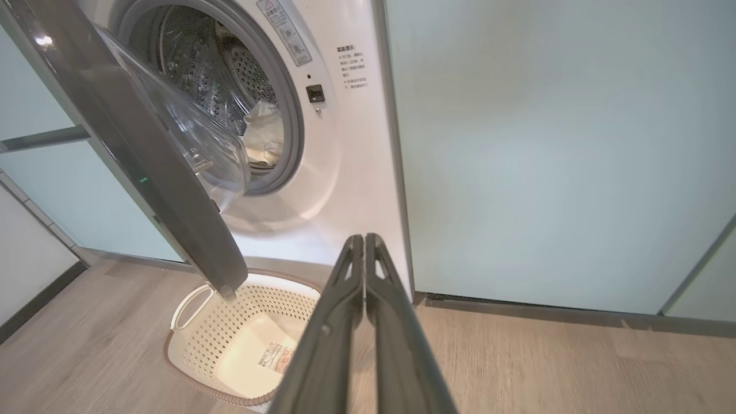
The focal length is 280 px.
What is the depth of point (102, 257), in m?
1.059
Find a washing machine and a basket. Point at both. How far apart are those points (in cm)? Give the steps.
Washing machine: pixel (277, 58), depth ≈ 35.1 cm
Basket: pixel (228, 348), depth ≈ 60.7 cm
Difference in the image plane ≈ 53.4 cm
Depth difference = 60.7 − 35.1 = 25.6 cm
Total distance = √(difference in the image plane² + depth difference²) = √(53.4² + 25.6²) = 59.2 cm
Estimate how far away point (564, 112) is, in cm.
29.3
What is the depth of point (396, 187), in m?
0.409
